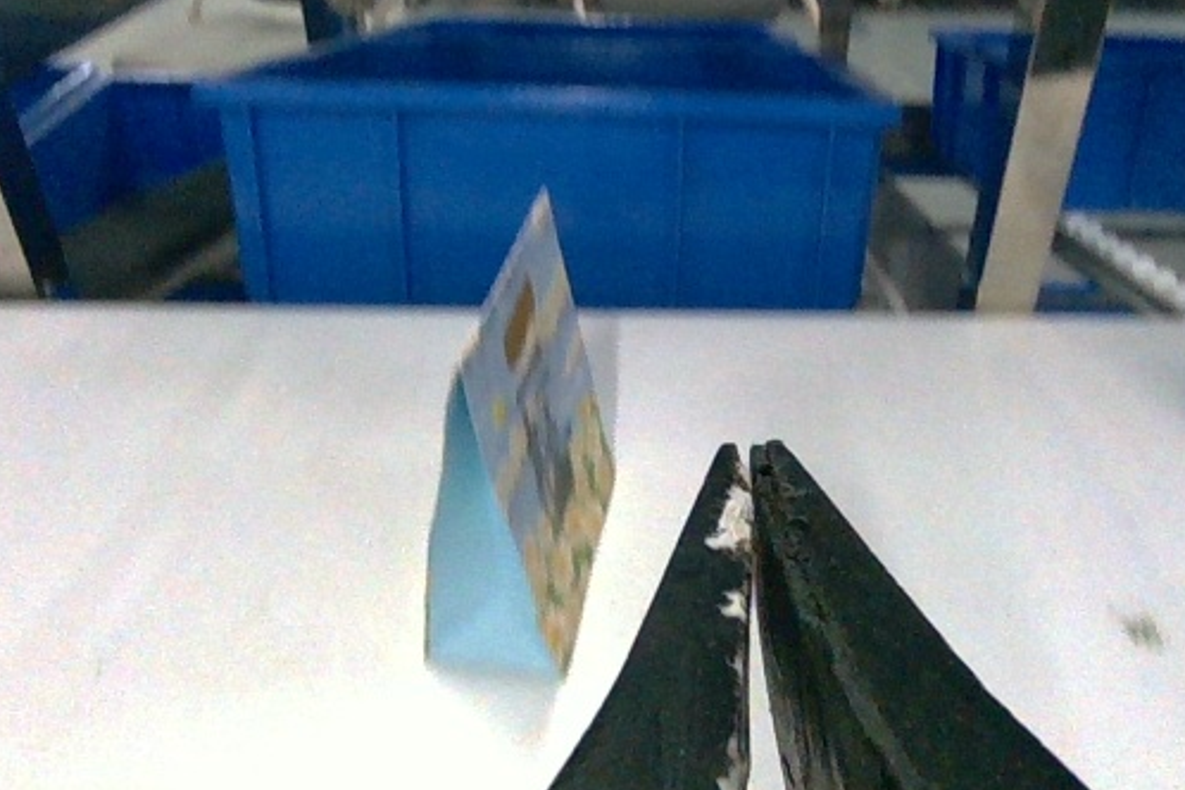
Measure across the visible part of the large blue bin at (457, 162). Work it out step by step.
Real size ≈ 43.6 cm
Opposite edges: (228, 159), (875, 168)
Apparent size = √((875 − 228)² + (168 − 159)²) = 647 px
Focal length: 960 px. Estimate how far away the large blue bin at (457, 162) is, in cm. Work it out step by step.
Distance = focal length × real size / apparent size = 960 × 43.6 / 647 = 64.7 cm
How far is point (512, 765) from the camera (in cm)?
34.8
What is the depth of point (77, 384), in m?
0.535
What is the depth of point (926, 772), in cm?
6.1
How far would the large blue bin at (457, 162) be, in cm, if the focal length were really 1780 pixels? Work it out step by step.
Distance = focal length × real size / apparent size = 1780 × 43.6 / 647 = 120.0 cm
